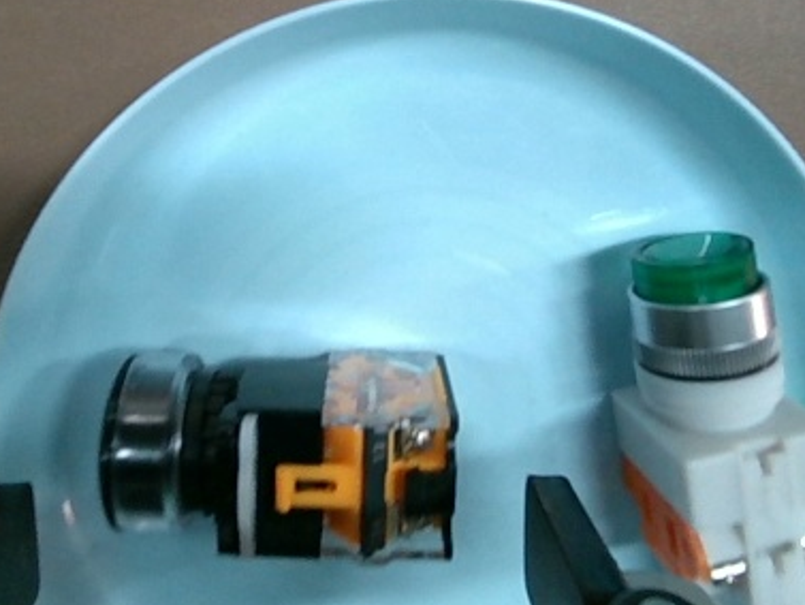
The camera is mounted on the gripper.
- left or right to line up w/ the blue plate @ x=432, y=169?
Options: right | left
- right
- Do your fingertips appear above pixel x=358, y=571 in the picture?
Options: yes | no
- yes
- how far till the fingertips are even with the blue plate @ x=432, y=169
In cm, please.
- 1.7 centimetres.
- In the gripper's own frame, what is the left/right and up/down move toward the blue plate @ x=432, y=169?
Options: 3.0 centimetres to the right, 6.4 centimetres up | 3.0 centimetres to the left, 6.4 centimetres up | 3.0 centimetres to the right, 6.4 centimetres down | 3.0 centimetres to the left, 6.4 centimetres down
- 3.0 centimetres to the right, 6.4 centimetres up
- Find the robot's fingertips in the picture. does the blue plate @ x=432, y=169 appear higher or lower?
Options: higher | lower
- higher
